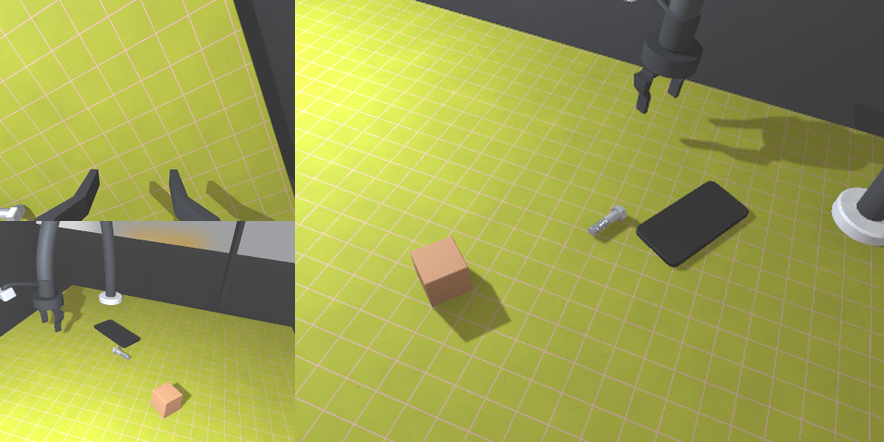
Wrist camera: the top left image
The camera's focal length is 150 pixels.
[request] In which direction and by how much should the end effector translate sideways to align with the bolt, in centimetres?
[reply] 16.5 centimeters to the left
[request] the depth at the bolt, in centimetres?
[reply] ~19.5 centimeters
